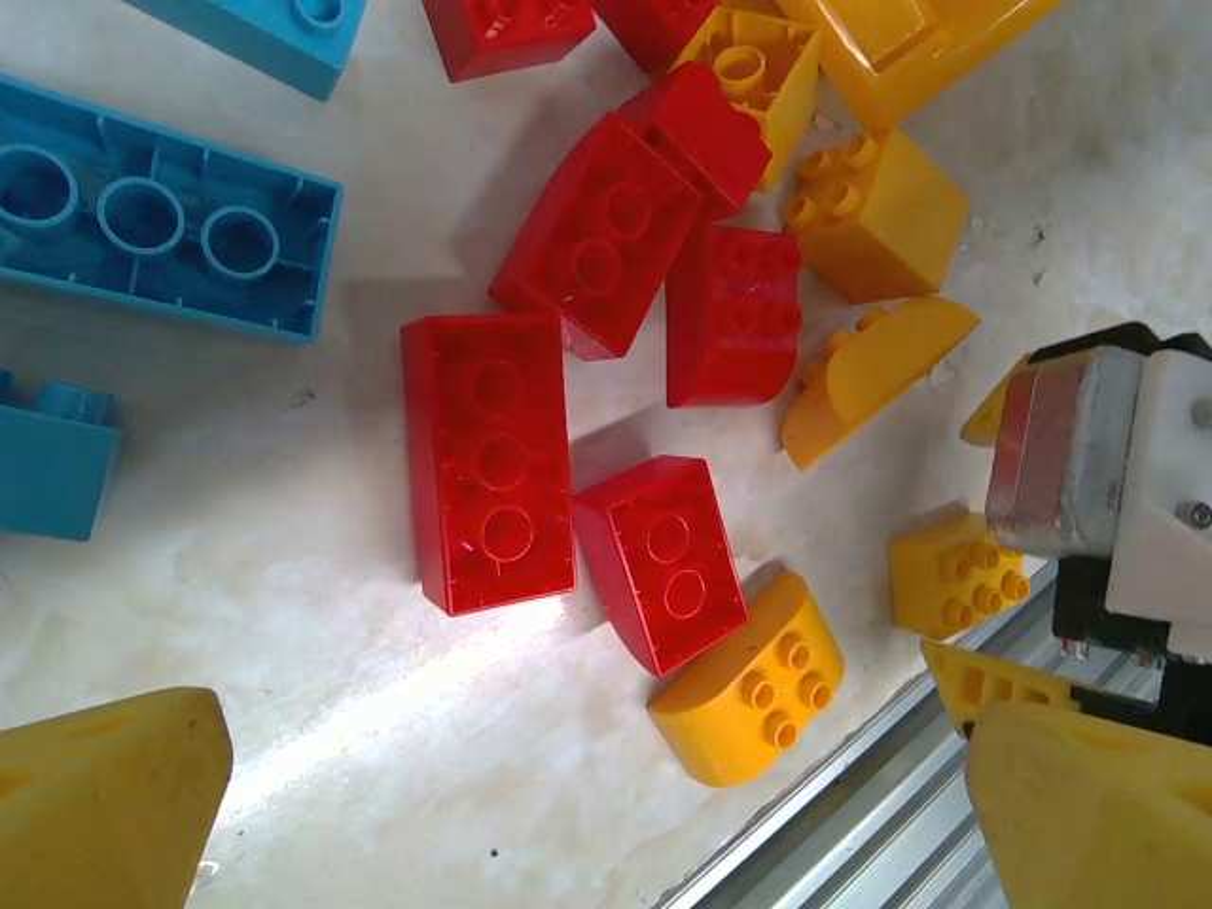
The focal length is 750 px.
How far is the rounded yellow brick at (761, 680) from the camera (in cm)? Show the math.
Physical size ≈ 6.0 cm
Opposite edges: (682, 762), (823, 616)
Apparent size = √((823 − 682)² + (762 − 616)²) = 203 px
Distance = focal length × physical size ÷ apparent size = 750 × 6.0 ÷ 203 = 22.2 cm
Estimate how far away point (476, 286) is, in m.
0.182
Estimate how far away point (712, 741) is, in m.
0.209
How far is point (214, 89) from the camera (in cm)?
15.2
